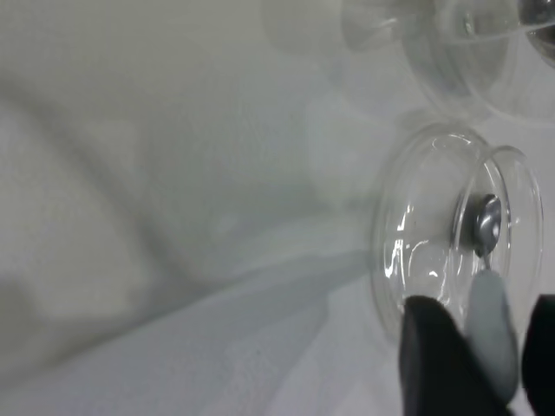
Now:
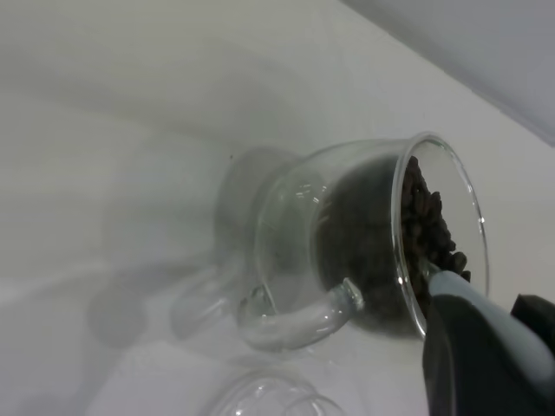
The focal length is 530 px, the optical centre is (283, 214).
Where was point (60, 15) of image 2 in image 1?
out of view
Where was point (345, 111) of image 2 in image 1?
out of view
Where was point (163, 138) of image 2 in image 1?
out of view
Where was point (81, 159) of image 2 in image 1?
out of view
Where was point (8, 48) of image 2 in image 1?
out of view
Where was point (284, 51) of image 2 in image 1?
out of view
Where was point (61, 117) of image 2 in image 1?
out of view
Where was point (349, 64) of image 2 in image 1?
out of view
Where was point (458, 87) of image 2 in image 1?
out of view
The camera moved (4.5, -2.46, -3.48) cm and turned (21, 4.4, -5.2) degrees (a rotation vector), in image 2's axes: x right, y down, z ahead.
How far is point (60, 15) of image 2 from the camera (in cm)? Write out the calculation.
In image 1: out of view, so can't triangulate
Estimated depth ≈ 18.4 cm
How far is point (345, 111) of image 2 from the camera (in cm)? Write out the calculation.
In image 1: out of view, so can't triangulate
Estimated depth ≈ 31.8 cm
